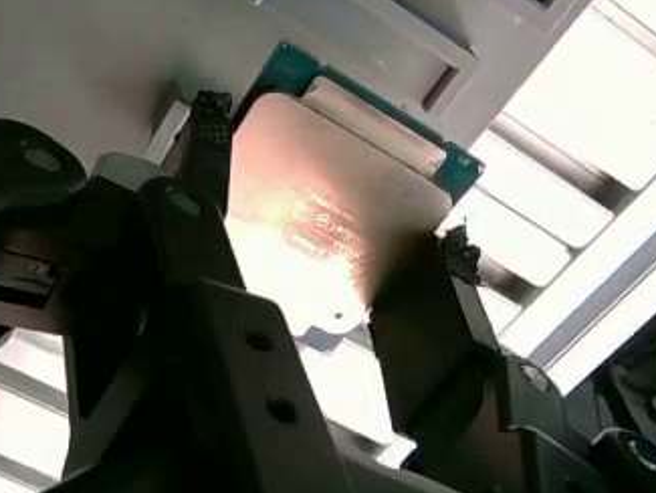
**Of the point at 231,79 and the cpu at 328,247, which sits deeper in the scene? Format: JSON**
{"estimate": "point at 231,79"}

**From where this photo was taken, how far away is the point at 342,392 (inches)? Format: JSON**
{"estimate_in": 10.7}

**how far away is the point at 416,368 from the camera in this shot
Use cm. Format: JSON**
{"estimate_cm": 13.8}

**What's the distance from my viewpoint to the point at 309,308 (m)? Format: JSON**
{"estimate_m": 0.157}

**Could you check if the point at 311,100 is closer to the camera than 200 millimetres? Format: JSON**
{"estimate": true}

